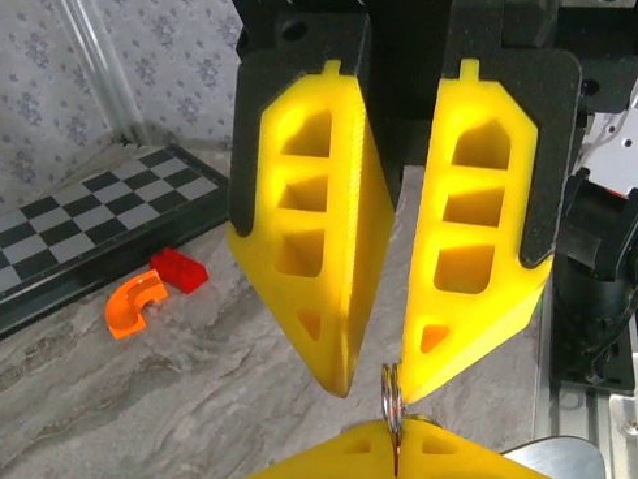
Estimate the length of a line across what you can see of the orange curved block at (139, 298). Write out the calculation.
True size: about 7.2 cm
Opposite edges: (110, 329), (159, 279)
Apparent size = sqrt((159 - 110)^2 + (329 - 279)^2) = 70 px
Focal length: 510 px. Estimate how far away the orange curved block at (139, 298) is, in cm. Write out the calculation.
Distance = focal length * true size / apparent size = 510 * 7.2 / 70 = 52.5 cm
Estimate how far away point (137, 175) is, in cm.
68.7
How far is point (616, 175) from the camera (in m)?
0.389
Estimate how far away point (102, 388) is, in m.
0.471
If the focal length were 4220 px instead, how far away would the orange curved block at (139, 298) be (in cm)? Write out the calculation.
Distance = focal length * true size / apparent size = 4220 * 7.2 / 70 = 434.1 cm
